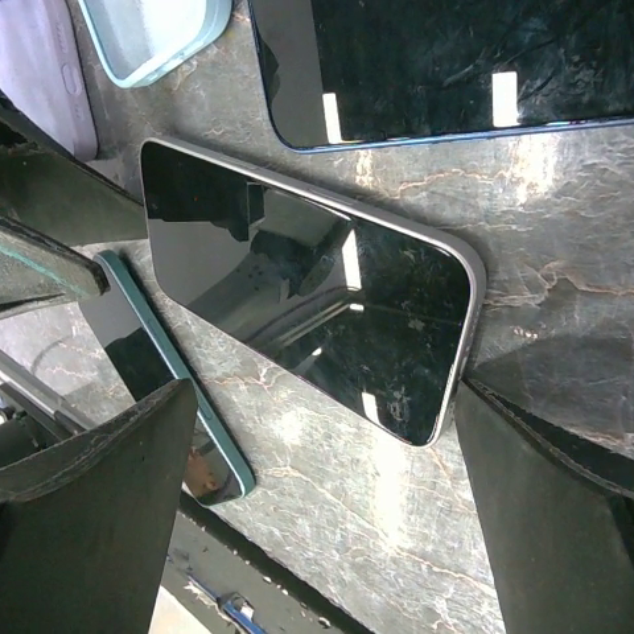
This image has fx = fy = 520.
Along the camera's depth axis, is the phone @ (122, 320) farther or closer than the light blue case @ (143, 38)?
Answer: farther
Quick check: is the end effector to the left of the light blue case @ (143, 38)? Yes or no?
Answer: No.
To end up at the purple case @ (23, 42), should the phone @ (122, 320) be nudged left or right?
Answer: left
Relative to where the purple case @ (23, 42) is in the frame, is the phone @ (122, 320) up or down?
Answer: down
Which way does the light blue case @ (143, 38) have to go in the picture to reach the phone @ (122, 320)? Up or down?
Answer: down
